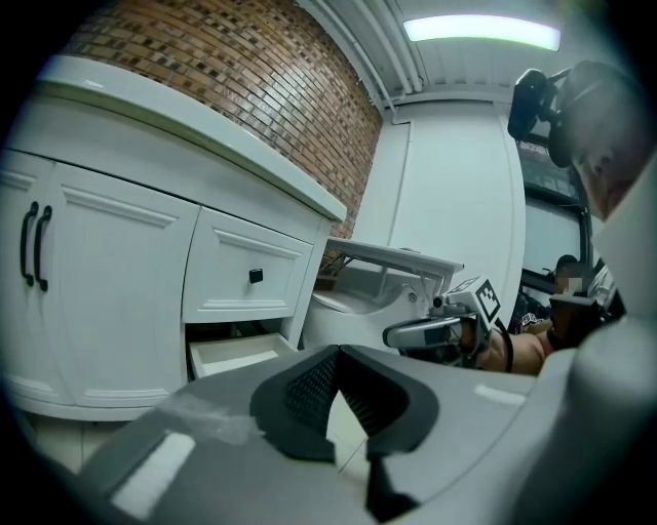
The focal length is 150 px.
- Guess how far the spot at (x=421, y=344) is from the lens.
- About 17.3 cm
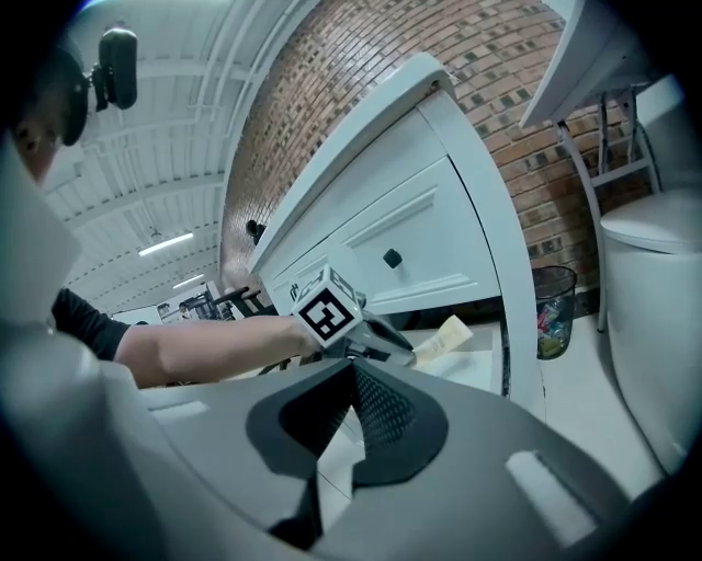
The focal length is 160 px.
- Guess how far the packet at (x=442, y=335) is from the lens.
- About 23.7 cm
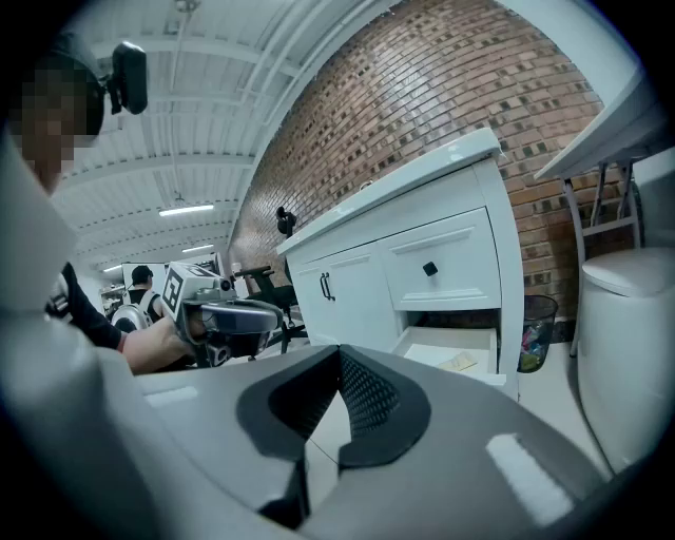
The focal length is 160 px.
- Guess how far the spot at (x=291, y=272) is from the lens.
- About 90.8 cm
